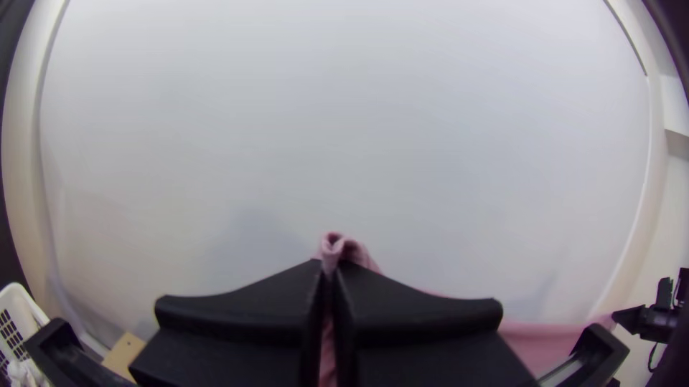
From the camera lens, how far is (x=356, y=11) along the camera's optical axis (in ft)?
0.83

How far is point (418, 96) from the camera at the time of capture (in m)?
0.29

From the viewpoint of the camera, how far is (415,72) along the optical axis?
276 mm

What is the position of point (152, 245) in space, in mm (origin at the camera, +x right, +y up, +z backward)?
(-303, -82, -347)

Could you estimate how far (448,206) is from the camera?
330 mm

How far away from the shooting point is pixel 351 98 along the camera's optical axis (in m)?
0.29

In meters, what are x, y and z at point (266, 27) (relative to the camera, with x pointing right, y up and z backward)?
(-0.079, 0.222, -0.259)

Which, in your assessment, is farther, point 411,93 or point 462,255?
point 462,255

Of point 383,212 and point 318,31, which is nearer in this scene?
point 318,31

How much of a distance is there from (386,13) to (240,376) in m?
0.36

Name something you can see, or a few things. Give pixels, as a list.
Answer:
- t-shirt [345,251]

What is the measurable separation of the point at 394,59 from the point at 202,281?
17.56 inches

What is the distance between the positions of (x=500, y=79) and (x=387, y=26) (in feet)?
0.61

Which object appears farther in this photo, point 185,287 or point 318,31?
point 185,287

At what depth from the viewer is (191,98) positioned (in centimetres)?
28.4

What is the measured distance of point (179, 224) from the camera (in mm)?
336

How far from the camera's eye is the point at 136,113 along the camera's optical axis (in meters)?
0.28

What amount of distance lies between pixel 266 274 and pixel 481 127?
1.272 feet
